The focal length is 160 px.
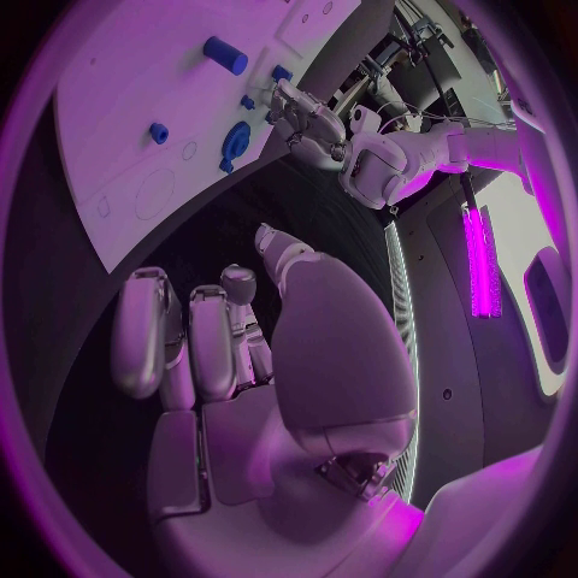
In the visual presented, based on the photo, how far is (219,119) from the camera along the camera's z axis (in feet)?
0.53

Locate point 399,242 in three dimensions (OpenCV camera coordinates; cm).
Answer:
(169.5, -55.5, 200.8)

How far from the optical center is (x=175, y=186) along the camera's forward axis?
177mm

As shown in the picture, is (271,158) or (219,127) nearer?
(219,127)

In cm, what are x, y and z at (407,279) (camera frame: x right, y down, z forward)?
(146.3, -8.9, 159.9)

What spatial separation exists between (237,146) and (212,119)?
0.08 m

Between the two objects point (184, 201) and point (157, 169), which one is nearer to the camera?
point (157, 169)

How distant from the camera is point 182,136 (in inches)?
5.08

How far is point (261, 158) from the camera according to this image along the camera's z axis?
0.41m

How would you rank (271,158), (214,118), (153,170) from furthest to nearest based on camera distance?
(271,158) → (214,118) → (153,170)

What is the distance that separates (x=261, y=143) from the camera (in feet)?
1.09

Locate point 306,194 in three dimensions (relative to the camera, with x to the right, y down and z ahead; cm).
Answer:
(19.0, -67.2, 132.8)

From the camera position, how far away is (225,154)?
225 millimetres

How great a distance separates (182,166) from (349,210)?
6.535 ft

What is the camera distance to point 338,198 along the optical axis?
1.74m

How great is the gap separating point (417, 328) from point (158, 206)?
71.53 inches

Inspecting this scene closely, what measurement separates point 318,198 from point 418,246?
1488 millimetres

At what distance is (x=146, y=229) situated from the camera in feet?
0.56

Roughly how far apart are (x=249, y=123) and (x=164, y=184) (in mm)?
177

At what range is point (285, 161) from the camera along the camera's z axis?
1.30 metres

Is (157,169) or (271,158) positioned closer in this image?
(157,169)

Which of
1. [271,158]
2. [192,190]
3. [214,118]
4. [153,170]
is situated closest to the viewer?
[153,170]

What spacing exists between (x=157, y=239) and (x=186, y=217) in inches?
2.86
